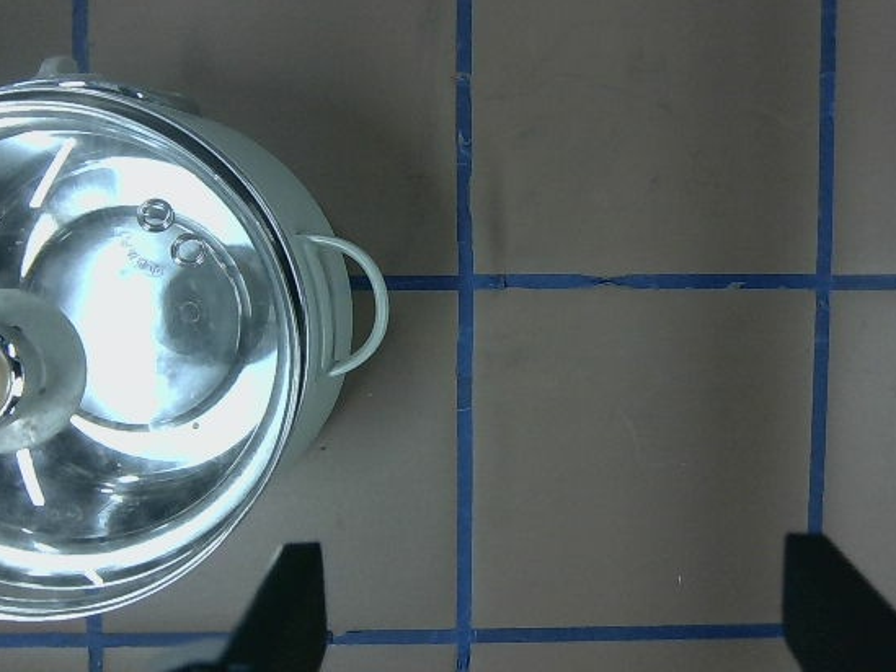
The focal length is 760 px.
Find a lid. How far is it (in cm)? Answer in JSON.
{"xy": [133, 309], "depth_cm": 44.5}
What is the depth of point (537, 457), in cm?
50.3
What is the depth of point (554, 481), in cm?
50.5
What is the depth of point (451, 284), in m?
0.49
